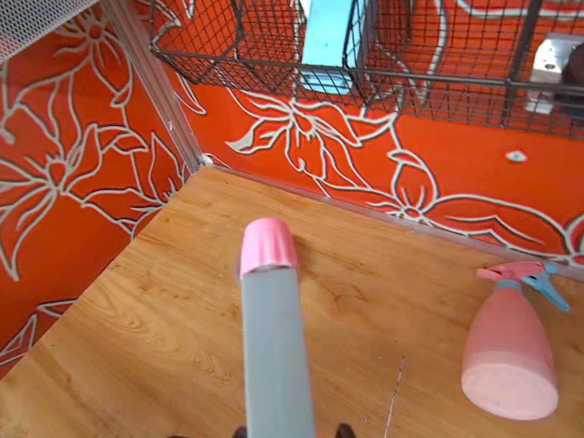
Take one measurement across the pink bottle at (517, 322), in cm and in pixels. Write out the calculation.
Actual size: about 20.0 cm
Edge pixels: (505, 418), (525, 260)
Size in pixels = sqrt((525 - 505)^2 + (418 - 260)^2) = 159 px
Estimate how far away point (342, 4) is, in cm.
27.1
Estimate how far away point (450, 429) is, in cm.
37.9
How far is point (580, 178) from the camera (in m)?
0.39
